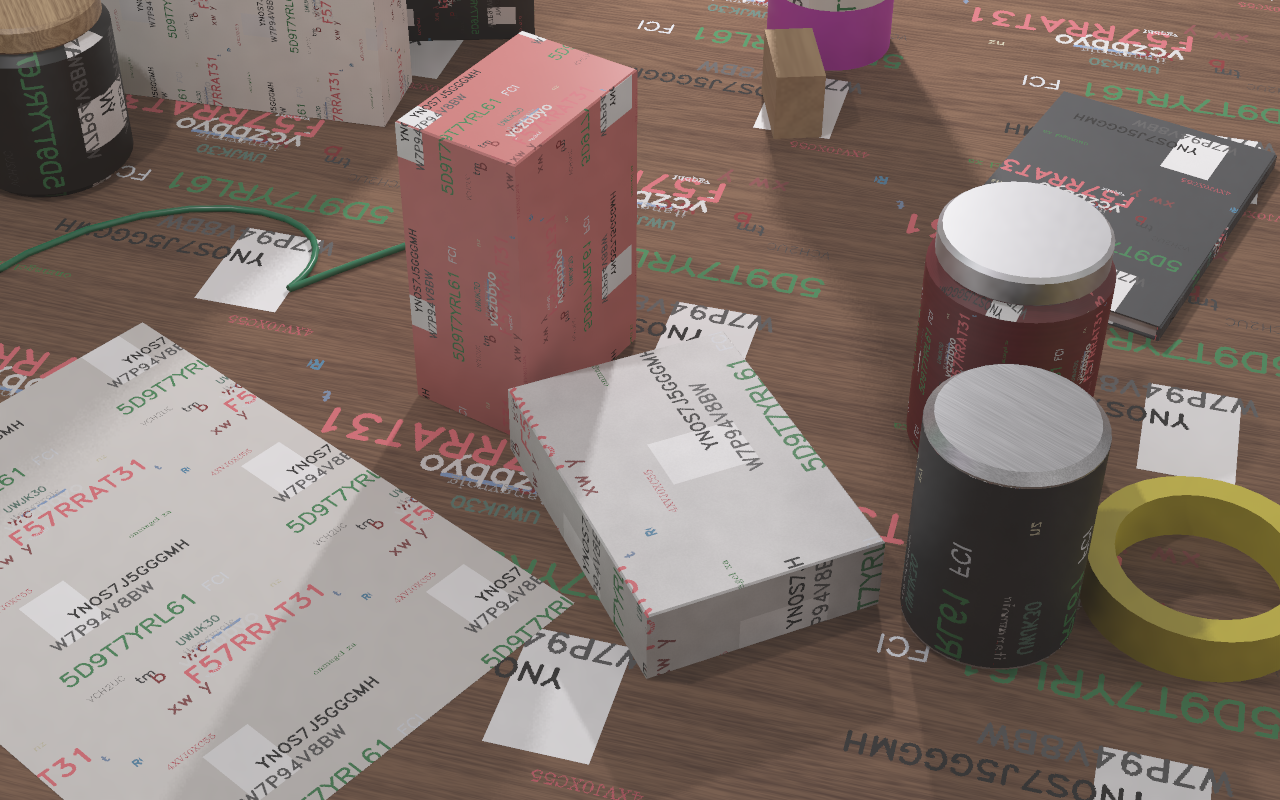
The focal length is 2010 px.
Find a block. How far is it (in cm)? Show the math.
Position in the image: (793, 83)
Edges: (794, 29), (794, 137)
Size in pixels = 137 - 29 = 108 px
True size ≈ 6.5 cm
Depth = focal length * true size / size in pixels = 2010 * 6.5 / 108 = 121.0 cm
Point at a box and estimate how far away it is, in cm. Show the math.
Position in the image: (692, 502)
Edges: (578, 563), (800, 432)
Size in pixels = sqrt((800 - 578)^2 + (563 - 432)^2) = 258 px
True size ≈ 11.5 cm
Depth = focal length * true size / size in pixels = 2010 * 11.5 / 258 = 89.6 cm
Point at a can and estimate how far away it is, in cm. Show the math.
Position in the image: (1002, 514)
Edges: (969, 665), (1029, 366)
Size in pixels = sqrt((1029 - 969)^2 + (665 - 366)^2) = 305 px
True size ≈ 12.6 cm
Depth = focal length * true size / size in pixels = 2010 * 12.6 / 305 = 83.0 cm
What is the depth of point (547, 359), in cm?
93.1
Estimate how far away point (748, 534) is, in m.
0.842
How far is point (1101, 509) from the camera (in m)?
0.875
